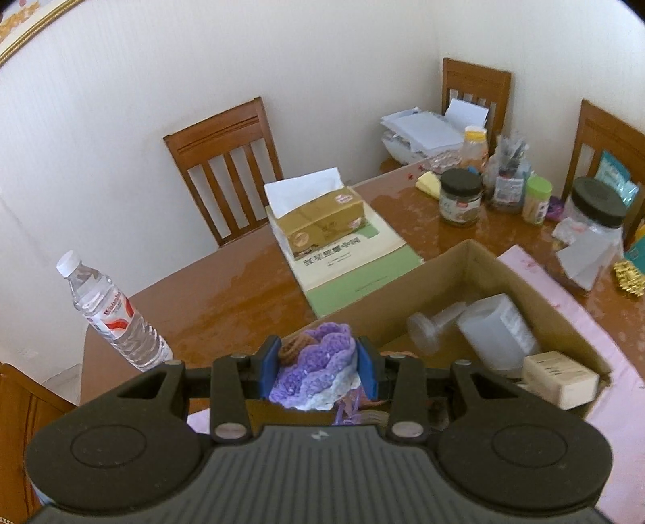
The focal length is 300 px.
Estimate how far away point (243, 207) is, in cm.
116.6
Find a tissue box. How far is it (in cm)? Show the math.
Pixel: (323, 222)
Endpoints: (285, 237), (363, 202)
Size in pixels = √((363 − 285)² + (237 − 202)²) = 85 px
Physical size ≈ 13.1 cm
Depth = focal length × physical size ÷ size in pixels = 300 × 13.1 ÷ 85 = 46.2 cm
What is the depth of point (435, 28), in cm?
99.5
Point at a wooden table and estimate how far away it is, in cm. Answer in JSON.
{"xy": [226, 298], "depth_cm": 47.1}
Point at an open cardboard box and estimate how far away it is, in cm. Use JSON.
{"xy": [536, 300], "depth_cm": 23.4}
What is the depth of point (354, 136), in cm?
122.6
